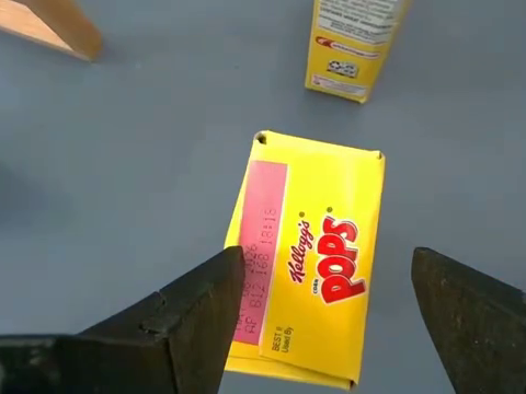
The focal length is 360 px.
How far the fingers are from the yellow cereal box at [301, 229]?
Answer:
0.015m.
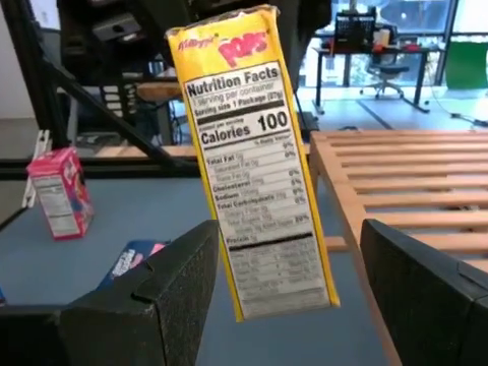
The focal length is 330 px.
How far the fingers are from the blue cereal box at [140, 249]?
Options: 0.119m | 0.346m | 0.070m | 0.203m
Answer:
0.203m
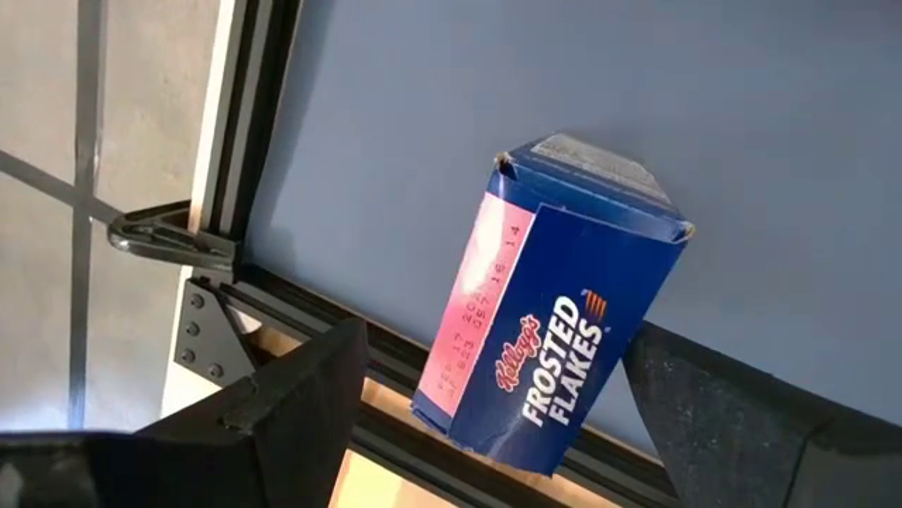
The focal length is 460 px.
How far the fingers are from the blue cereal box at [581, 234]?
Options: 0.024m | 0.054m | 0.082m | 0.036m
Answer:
0.036m
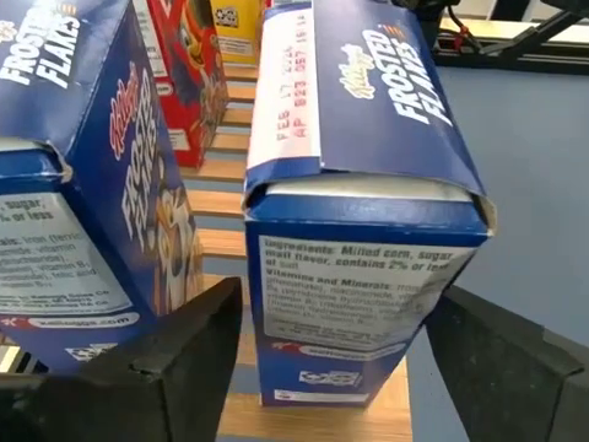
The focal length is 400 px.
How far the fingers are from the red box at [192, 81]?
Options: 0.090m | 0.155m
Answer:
0.155m
